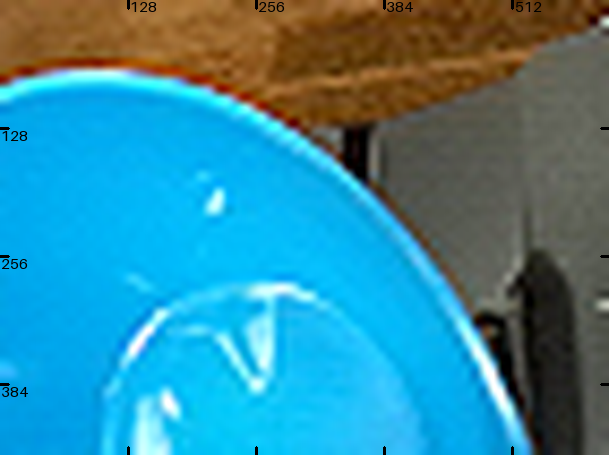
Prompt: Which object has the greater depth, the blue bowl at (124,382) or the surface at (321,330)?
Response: the blue bowl at (124,382)

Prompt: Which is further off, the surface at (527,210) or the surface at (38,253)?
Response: the surface at (527,210)

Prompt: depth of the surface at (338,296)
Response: 17.3 centimeters

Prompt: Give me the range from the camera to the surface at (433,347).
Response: 15.0 centimeters

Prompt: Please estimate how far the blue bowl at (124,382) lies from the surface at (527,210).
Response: 44.1 centimeters

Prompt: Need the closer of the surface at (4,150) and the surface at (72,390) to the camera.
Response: the surface at (4,150)

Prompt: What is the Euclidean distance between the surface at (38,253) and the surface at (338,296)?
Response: 7.4 centimeters

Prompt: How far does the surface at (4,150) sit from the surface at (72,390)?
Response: 6.7 centimeters

